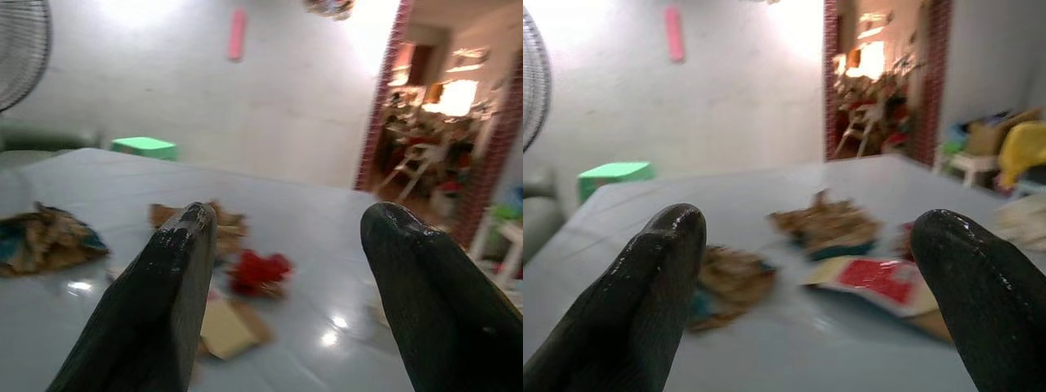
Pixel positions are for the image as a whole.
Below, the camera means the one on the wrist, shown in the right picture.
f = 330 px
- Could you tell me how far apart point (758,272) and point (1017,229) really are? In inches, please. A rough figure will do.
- 14 inches
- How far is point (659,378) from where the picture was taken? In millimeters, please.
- 67 millimeters
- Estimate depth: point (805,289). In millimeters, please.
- 365 millimeters
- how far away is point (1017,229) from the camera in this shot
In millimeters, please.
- 438 millimeters
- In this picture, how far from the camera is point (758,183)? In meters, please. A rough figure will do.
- 0.81 meters
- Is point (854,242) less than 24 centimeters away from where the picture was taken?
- no
